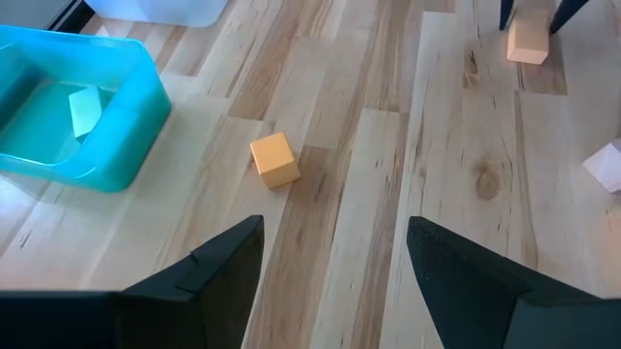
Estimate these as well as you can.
<question>Which half of the photo could be discarded by mistake without losing the pale wood brick at (529,44), left or right?</question>
<answer>left</answer>
<question>Split the photo with one vertical cut so the pale wood brick at (529,44) and the orange cube at (274,160) land in different parts: is the orange cube at (274,160) in the right or left part?</question>
<answer>left</answer>
